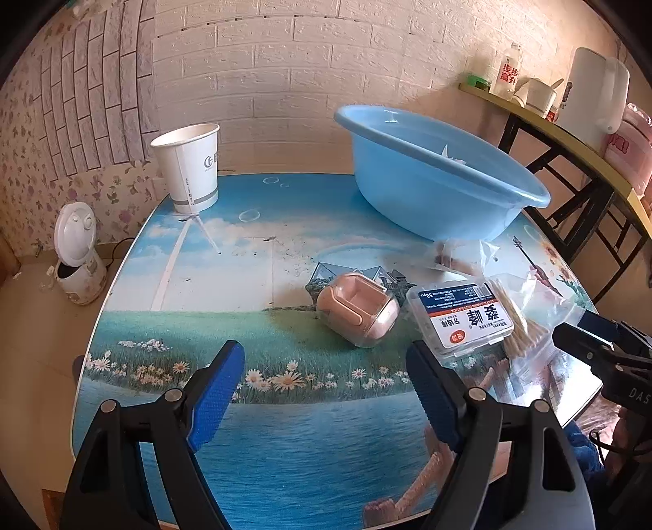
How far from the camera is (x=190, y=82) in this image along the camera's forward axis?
0.453 m

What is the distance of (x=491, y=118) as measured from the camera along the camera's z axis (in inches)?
22.81

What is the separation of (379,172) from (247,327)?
170 mm

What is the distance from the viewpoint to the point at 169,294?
0.165 metres

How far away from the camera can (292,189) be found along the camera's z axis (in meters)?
0.280

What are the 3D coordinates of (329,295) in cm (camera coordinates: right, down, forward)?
(0.2, 1.1, 14.6)

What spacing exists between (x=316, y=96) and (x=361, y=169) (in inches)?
19.41

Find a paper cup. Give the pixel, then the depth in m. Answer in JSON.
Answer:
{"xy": [190, 167], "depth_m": 0.197}

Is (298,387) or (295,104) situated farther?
(295,104)

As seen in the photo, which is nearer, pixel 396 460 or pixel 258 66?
pixel 396 460

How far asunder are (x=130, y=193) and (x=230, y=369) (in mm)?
948

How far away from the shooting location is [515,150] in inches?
21.51

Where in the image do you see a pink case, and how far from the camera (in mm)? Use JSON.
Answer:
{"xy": [359, 312], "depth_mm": 140}

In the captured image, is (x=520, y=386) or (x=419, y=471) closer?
(x=419, y=471)

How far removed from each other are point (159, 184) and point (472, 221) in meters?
0.886

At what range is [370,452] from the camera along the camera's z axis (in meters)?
0.108

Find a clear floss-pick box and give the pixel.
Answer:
[465,318]

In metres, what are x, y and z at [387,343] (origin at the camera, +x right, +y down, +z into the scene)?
(0.040, 0.044, 0.157)

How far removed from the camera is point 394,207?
22.4cm

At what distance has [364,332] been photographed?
13.6 cm
